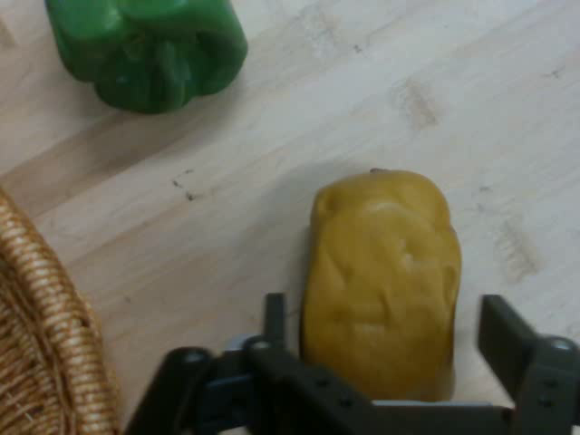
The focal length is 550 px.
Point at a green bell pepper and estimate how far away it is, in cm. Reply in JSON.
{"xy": [145, 51], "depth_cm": 18.7}
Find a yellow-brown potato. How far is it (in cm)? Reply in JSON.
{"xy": [382, 282], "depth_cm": 17.4}
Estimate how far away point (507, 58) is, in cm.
23.1
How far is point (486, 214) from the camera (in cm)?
22.4
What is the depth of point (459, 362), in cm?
21.9
